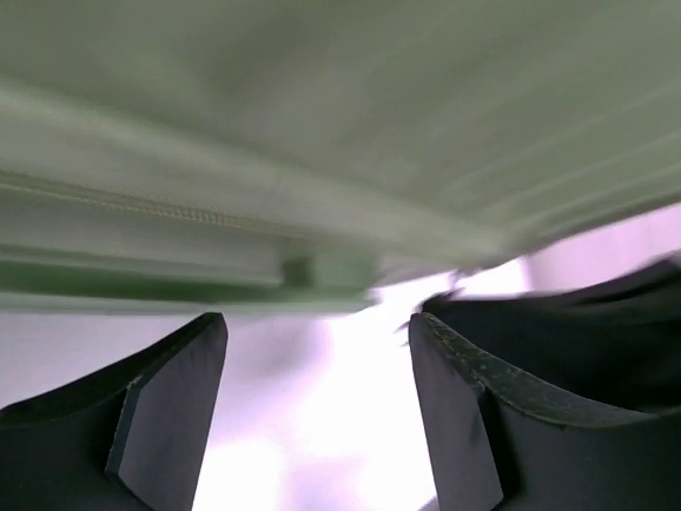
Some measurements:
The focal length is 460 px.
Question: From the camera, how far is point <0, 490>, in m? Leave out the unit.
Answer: 0.054

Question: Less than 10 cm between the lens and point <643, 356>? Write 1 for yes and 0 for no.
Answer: 0

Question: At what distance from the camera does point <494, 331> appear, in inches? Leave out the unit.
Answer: 8.0

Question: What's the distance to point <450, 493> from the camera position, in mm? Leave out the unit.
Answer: 101

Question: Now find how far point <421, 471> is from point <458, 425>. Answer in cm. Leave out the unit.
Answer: 31.0

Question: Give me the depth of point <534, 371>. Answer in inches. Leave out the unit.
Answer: 7.9

